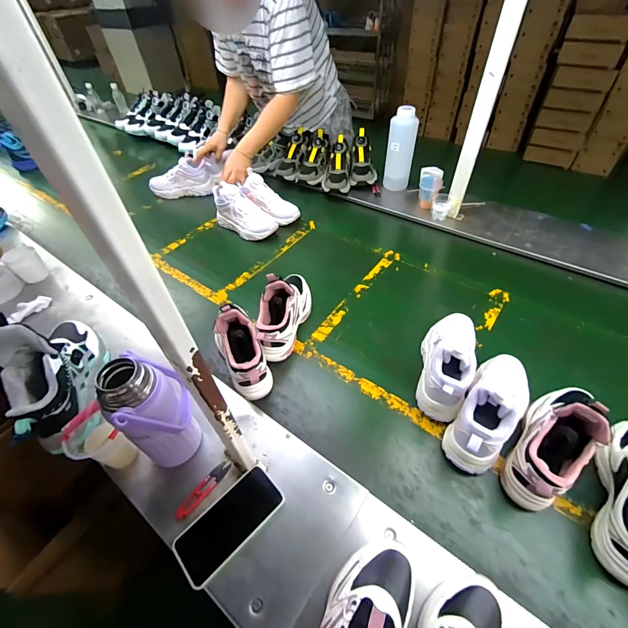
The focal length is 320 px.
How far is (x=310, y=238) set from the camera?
3.767 feet

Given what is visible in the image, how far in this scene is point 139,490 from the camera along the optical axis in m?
0.594

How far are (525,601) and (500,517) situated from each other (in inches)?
4.00

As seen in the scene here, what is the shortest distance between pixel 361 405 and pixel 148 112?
2061 mm

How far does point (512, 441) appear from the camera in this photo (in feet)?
1.884

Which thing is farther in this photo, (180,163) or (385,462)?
(180,163)

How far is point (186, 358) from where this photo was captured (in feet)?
0.977

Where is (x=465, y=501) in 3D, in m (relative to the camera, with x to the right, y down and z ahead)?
(0.249, 0.307, 0.528)

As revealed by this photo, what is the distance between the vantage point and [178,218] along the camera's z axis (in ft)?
4.602

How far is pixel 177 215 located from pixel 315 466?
123.8 centimetres

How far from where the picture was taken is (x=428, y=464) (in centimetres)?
57.1

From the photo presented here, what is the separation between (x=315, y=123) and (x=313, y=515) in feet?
4.490

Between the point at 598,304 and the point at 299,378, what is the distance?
77.7cm

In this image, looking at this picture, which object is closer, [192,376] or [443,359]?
[192,376]

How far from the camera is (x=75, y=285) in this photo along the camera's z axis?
98.0 cm

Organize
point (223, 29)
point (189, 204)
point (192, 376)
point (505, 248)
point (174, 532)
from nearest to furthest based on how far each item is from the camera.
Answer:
point (192, 376), point (174, 532), point (505, 248), point (223, 29), point (189, 204)

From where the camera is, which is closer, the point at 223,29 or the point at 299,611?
the point at 299,611

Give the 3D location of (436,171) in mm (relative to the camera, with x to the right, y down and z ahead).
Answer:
(427, -497, 1122)

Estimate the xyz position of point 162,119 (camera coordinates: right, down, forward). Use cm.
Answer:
(-83.6, -107.5, 177.5)

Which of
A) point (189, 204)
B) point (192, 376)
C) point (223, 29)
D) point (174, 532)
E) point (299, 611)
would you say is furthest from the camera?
point (189, 204)

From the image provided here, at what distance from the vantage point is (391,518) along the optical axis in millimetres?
500

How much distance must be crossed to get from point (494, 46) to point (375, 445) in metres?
0.949

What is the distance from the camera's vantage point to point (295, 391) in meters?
0.682
